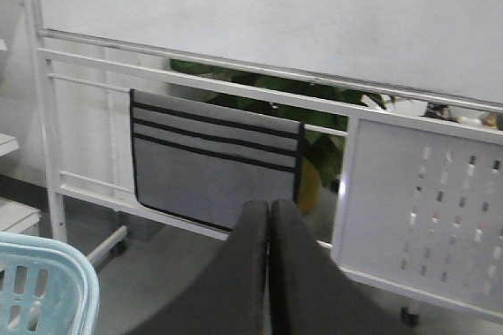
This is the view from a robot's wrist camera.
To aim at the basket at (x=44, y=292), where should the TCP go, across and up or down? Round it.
Left by 0.18 m, down by 0.19 m.
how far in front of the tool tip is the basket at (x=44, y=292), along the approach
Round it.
0.19 m.
